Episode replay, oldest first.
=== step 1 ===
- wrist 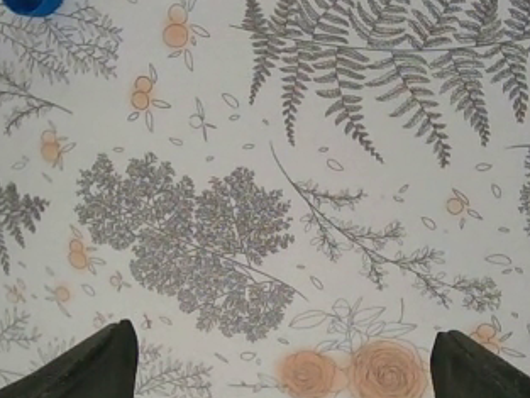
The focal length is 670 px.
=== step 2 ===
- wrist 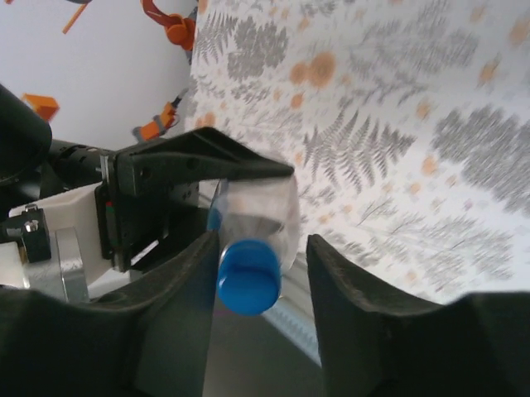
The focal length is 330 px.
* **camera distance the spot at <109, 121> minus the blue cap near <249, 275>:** 0.537 m.
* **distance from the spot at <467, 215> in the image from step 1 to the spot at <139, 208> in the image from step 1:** 0.167 m.
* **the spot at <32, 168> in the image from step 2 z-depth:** 0.214 m.
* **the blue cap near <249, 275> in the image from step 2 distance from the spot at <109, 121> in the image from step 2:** 0.657 m.
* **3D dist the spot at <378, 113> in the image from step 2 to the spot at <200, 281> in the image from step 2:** 0.331 m.
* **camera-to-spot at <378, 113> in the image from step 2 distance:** 0.373 m.
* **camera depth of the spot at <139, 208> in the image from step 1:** 0.354 m.
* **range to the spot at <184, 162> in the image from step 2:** 0.200 m.
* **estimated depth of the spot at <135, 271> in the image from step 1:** 0.361 m.
